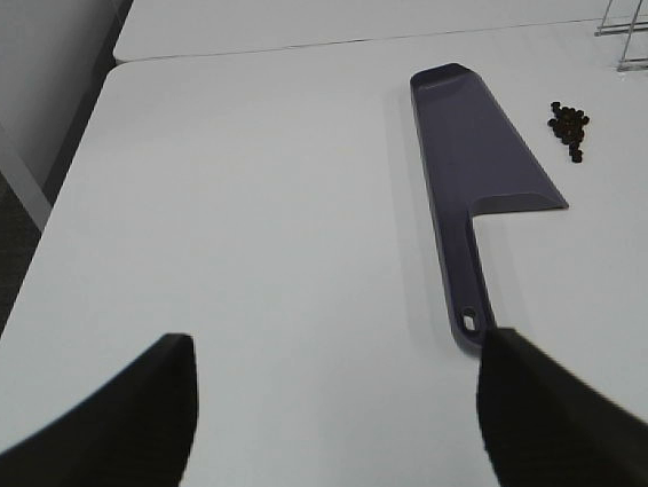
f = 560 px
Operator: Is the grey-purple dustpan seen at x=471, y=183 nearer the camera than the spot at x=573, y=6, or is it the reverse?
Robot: the grey-purple dustpan seen at x=471, y=183
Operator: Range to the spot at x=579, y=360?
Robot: 382 millimeters
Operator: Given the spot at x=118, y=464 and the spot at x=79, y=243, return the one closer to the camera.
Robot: the spot at x=118, y=464
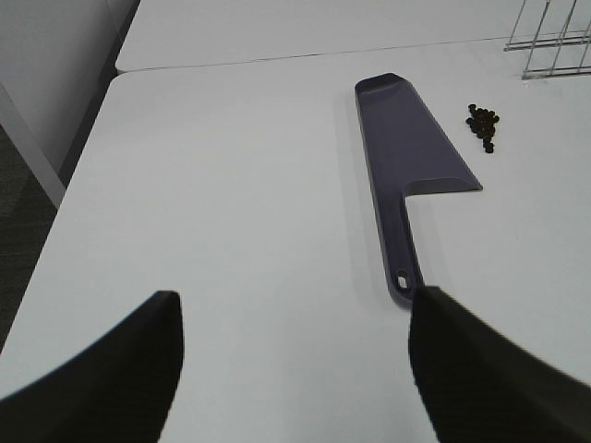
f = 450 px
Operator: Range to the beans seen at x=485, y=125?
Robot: 537 millimeters
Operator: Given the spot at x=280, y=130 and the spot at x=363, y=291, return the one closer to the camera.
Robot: the spot at x=363, y=291
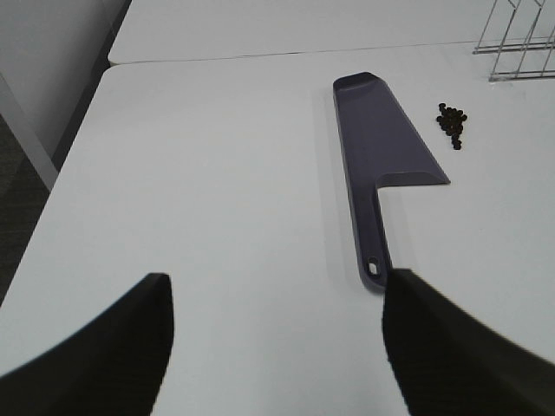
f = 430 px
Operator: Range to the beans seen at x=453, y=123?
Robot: 540 millimeters
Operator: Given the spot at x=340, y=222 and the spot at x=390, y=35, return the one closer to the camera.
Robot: the spot at x=340, y=222
